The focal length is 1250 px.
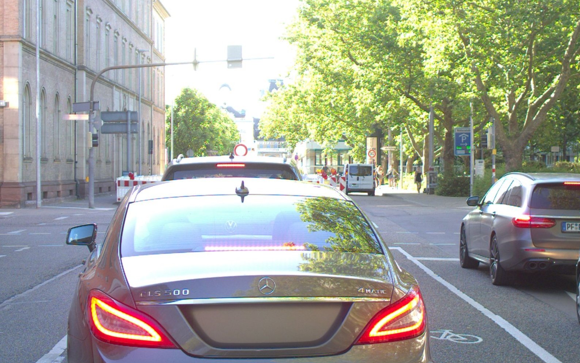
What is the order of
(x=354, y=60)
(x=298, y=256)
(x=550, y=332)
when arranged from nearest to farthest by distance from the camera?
(x=298, y=256), (x=550, y=332), (x=354, y=60)

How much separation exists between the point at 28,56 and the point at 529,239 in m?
31.8

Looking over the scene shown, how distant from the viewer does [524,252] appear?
50.5 ft

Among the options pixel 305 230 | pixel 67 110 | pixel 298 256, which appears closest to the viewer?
pixel 298 256

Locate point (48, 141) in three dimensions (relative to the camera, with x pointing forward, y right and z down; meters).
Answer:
(44.64, -8.59, -1.42)

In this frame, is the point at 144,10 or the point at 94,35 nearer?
the point at 94,35

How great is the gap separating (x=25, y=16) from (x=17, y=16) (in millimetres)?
292

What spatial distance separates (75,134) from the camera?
176 ft

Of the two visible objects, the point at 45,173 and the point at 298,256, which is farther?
the point at 45,173

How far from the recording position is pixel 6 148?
44.3 meters

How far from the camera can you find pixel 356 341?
5735 mm

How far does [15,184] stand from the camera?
4427cm

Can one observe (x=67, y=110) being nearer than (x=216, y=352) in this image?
No

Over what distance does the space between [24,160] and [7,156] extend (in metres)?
0.63

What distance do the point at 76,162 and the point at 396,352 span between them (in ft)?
162

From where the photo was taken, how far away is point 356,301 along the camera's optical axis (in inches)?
228

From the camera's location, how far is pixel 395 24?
65.9 metres

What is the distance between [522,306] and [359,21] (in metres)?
57.7

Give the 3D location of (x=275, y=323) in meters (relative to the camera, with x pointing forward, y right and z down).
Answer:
(5.71, -0.07, 0.64)

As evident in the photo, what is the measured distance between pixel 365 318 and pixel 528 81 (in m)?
48.6

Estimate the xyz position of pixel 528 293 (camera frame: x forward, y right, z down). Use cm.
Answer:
(1549, 295, 138)

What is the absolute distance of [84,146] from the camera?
56.1m

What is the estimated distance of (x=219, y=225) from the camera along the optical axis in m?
5.75
